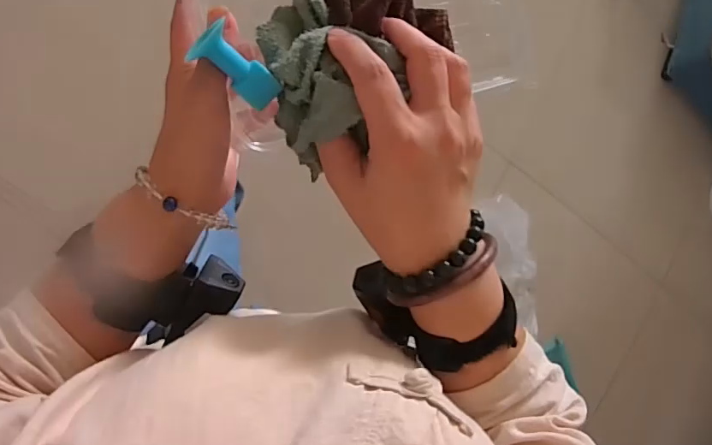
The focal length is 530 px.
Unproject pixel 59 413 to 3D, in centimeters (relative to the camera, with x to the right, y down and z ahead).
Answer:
(-12.9, 8.7, 19.5)

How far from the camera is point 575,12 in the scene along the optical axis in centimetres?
138.3

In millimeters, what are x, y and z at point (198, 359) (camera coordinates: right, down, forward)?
(-74, 66, 236)

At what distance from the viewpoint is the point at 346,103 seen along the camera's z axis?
0.849 feet

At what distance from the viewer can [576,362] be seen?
5.018ft

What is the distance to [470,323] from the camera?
310 millimetres

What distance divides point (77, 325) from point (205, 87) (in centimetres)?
15.7

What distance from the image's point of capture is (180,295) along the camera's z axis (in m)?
0.304

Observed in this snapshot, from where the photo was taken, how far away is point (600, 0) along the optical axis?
4.512 ft

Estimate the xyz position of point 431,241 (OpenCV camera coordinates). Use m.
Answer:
(0.041, 0.010, 0.280)

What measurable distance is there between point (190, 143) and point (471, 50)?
18.4cm

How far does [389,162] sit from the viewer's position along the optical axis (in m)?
0.259

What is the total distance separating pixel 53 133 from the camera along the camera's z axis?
126.5cm

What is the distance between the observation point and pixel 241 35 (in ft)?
0.889
